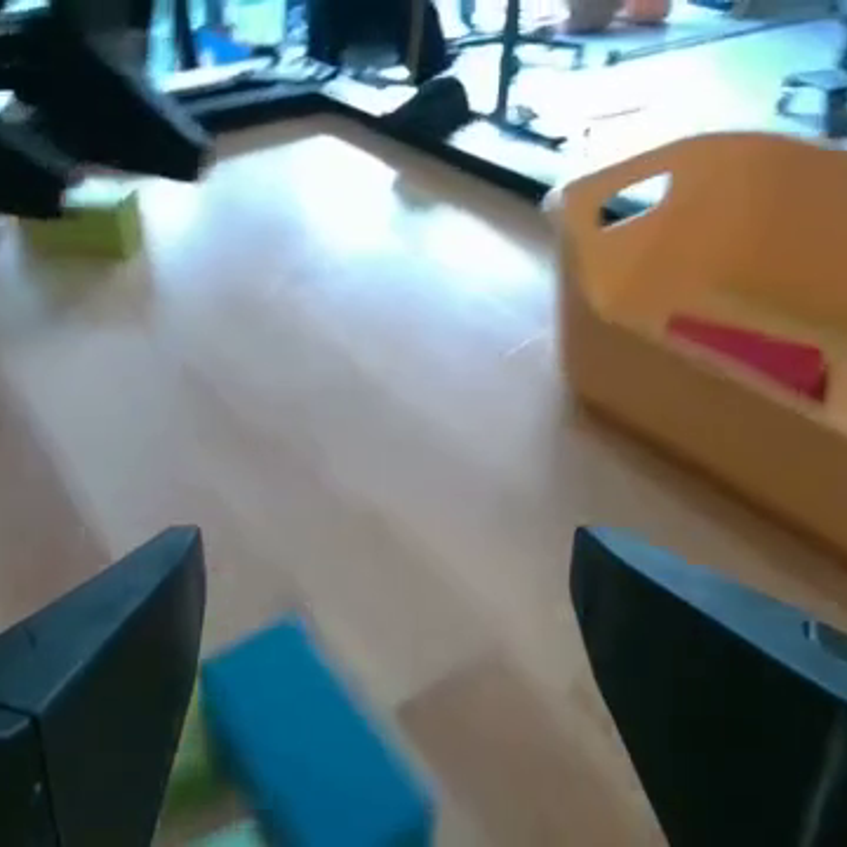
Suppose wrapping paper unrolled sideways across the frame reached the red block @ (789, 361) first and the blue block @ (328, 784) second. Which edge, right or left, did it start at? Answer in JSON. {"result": "right"}
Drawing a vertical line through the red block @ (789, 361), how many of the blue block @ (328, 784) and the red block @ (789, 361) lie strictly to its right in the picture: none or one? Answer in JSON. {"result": "none"}
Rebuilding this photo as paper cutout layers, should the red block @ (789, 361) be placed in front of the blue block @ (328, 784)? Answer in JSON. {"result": "no"}
